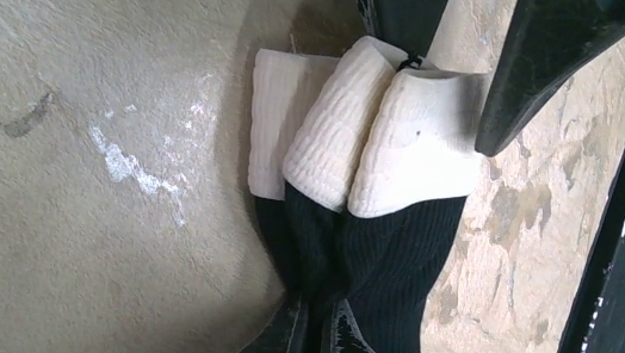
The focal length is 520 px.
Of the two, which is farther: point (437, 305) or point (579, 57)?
point (437, 305)

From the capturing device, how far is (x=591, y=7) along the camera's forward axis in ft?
0.247

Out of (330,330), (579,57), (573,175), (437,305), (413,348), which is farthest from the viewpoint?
(573,175)

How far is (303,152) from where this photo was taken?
0.122m

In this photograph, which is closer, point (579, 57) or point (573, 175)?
point (579, 57)

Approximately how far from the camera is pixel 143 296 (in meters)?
0.124

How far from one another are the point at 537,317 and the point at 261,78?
185 millimetres

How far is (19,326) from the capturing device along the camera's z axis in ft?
0.360

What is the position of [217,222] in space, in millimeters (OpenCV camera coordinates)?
(-24, 12, 133)

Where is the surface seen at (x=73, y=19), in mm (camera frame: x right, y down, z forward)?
(-48, -31, 109)

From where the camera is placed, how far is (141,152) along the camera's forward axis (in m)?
0.120

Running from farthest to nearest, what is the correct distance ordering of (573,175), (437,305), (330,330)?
(573,175) > (437,305) > (330,330)

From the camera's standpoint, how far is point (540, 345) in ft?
0.801

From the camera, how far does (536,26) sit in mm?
86

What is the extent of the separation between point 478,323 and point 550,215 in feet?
0.208

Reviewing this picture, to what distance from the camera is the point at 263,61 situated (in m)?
0.130

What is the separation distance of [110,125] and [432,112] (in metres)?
0.073

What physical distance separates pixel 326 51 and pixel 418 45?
25 millimetres

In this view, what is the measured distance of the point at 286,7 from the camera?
0.451ft

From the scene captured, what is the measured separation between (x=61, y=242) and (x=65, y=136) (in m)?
0.023

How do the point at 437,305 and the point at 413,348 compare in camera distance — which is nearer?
the point at 413,348

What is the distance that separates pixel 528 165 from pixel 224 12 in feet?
0.479

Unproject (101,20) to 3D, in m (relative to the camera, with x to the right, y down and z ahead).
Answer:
(-0.044, -0.032, 0.113)
